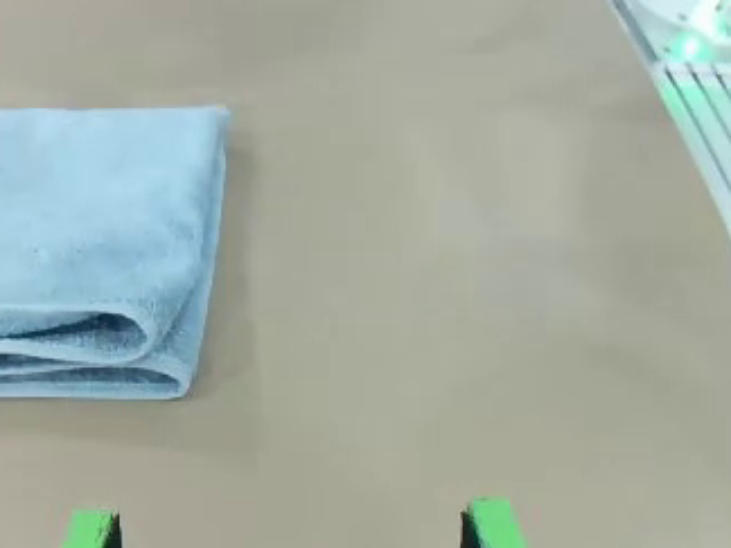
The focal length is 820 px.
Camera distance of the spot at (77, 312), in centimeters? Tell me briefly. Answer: Approximately 33.4 centimetres.
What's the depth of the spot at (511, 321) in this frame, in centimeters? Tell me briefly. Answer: Its depth is about 38.4 centimetres.
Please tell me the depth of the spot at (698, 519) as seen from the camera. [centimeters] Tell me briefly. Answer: It's about 33.0 centimetres away.
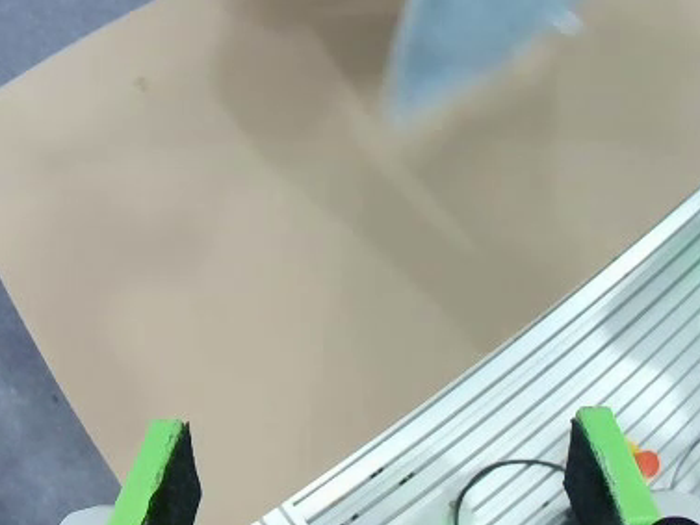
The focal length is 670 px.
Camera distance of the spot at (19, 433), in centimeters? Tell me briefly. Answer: Approximately 149.8 centimetres.
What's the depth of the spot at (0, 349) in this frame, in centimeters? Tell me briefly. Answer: Its depth is about 153.6 centimetres.
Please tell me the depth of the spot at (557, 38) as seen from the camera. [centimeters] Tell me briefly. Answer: It's about 86.6 centimetres away.
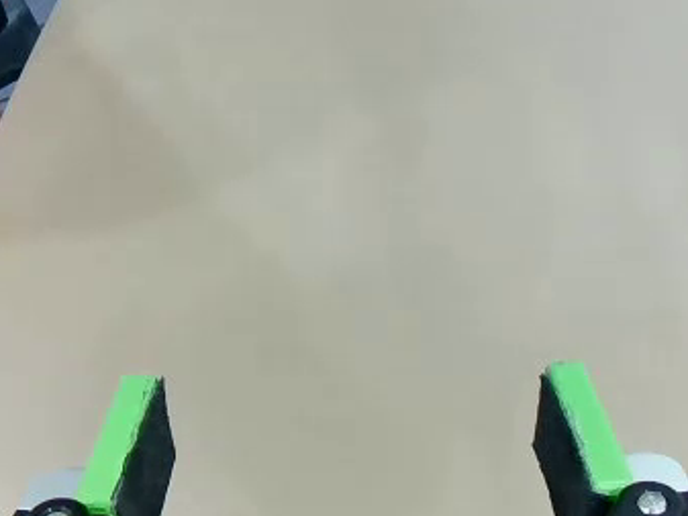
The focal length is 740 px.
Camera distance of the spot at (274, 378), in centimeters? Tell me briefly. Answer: Approximately 36.9 centimetres.
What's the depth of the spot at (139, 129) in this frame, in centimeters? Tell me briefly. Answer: Its depth is about 46.7 centimetres.
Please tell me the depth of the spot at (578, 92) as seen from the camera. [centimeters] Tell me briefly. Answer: It's about 47.3 centimetres away.
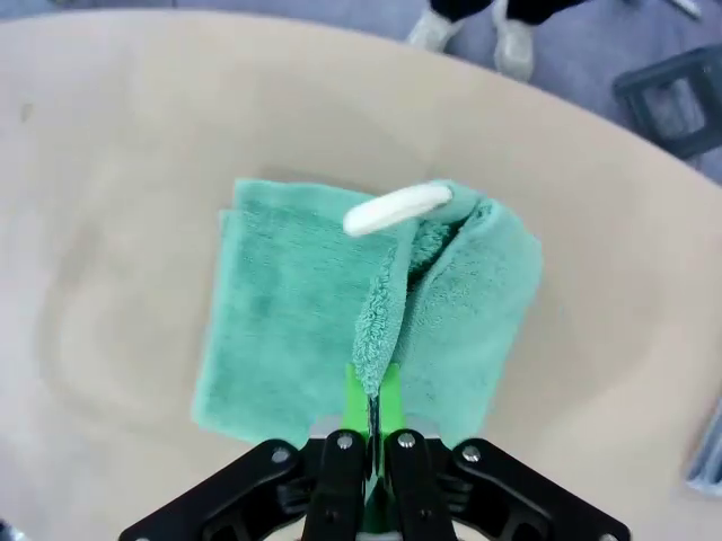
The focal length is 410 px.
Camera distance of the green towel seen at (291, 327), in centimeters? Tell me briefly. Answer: Approximately 26.5 centimetres.
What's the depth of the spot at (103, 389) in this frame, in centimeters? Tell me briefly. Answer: Its depth is about 28.2 centimetres.
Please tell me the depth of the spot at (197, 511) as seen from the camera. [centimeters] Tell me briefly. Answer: It's about 7.8 centimetres away.
